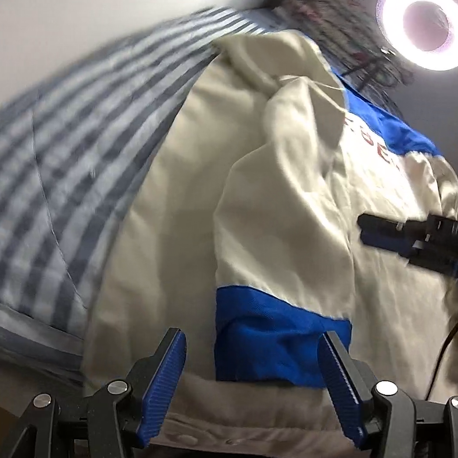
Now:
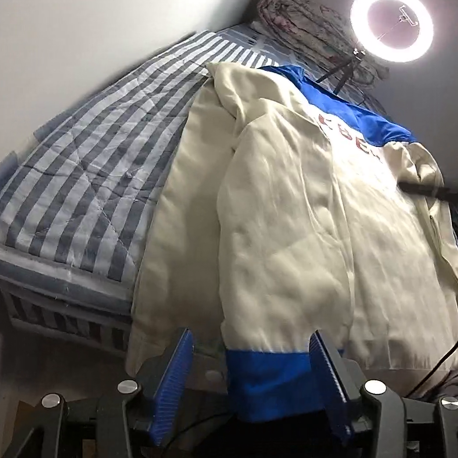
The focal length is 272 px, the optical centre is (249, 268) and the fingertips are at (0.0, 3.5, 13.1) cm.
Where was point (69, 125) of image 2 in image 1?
[32, 102]
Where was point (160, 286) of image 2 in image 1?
[115, 341]
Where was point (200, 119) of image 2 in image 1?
[201, 102]
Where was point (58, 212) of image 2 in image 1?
out of view
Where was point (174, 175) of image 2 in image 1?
[153, 178]
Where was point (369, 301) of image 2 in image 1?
[379, 348]
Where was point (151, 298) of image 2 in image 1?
[102, 359]
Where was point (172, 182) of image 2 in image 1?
[149, 188]
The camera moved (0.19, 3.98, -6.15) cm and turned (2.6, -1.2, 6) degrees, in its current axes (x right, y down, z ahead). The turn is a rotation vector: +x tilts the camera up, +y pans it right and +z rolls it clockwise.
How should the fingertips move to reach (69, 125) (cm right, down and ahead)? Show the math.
Same point in image 1: (32, 102)
Lens distortion: too large to triangulate
Depth ≈ 19.9 cm
Right of the camera ≈ -18.0 cm
Down from the camera ≈ -14.4 cm
Offset = (right, down, depth) - fingertips = (-18.0, -14.4, 19.9) - (0.0, 3.5, 13.1) = (-18.0, -17.9, 6.8) cm
Between the fingers? no
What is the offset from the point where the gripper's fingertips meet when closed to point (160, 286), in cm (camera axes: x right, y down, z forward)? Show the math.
Same point in image 1: (115, 341)
Lens distortion: too large to triangulate
Depth ≈ 19.0 cm
Right of the camera ≈ -6.5 cm
Down from the camera ≈ 1.3 cm
Offset = (right, down, depth) - fingertips = (-6.5, 1.3, 19.0) - (0.0, 3.5, 13.1) = (-6.5, -2.2, 5.9) cm
Between the fingers? no
